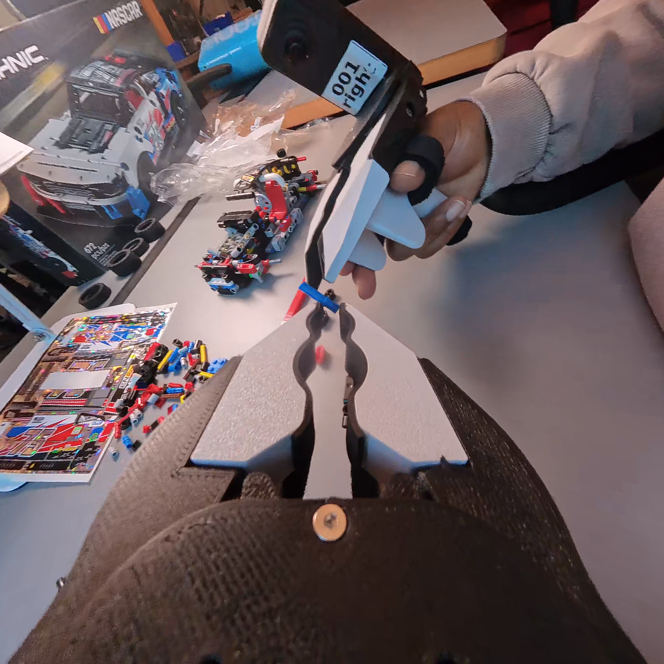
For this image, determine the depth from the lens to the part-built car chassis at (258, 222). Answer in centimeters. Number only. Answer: 33.1
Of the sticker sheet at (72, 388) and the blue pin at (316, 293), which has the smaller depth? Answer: blue pin
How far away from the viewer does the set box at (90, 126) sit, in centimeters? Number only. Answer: 42.4
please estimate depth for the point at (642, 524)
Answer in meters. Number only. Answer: 0.131
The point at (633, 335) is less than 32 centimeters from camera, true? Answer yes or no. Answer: yes
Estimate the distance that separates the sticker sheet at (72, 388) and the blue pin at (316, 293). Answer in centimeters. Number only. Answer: 33.1
